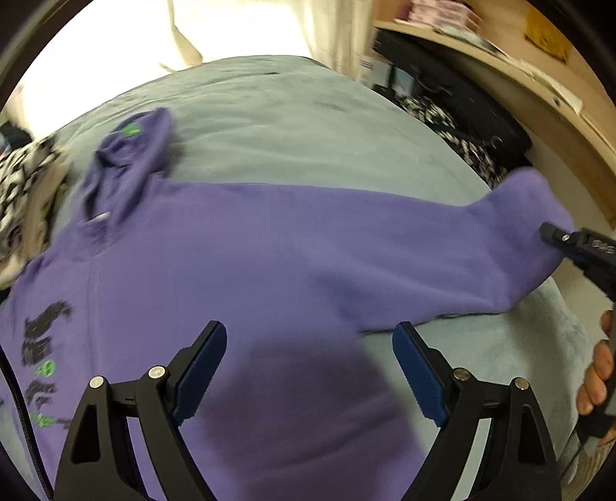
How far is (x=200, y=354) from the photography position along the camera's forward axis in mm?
82

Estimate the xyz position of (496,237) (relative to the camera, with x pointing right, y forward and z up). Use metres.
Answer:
(0.255, 0.244, 0.033)

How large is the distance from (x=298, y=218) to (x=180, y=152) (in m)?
0.272

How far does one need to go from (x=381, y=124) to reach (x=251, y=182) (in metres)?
0.290

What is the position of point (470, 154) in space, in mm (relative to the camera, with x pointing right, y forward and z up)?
(494, 542, 324)

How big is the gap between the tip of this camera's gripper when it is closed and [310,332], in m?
0.055

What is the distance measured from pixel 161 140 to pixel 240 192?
0.163 metres

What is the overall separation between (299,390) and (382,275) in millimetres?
121

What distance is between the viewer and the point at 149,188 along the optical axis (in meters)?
0.248

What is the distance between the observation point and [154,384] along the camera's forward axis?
0.203ft

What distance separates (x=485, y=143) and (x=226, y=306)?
0.823m

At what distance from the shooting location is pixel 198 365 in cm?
7.9

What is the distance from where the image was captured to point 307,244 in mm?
225

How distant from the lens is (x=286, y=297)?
0.647 ft

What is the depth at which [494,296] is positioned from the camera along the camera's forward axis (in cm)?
19.8

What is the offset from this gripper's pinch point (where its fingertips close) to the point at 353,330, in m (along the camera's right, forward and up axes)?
(0.038, 0.053, -0.020)

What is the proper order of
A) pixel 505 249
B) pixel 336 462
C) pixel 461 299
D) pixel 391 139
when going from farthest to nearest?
1. pixel 391 139
2. pixel 505 249
3. pixel 461 299
4. pixel 336 462

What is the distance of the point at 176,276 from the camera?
0.679 ft

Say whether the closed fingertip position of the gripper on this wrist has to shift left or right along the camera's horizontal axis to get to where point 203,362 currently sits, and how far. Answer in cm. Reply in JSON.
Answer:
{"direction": "left", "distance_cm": 4.1}

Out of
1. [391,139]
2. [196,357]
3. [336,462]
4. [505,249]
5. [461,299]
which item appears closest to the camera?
[196,357]

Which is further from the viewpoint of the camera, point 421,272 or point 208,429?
point 421,272

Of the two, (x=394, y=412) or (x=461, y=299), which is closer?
(x=394, y=412)

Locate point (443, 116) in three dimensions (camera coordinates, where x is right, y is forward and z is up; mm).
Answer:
(457, 589, 485)

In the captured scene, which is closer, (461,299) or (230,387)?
(230,387)

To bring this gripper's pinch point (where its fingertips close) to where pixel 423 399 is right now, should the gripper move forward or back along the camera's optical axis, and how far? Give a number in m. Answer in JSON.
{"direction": "back", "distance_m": 0.058}

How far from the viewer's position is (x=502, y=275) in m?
0.217

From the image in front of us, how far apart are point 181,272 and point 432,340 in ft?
0.806
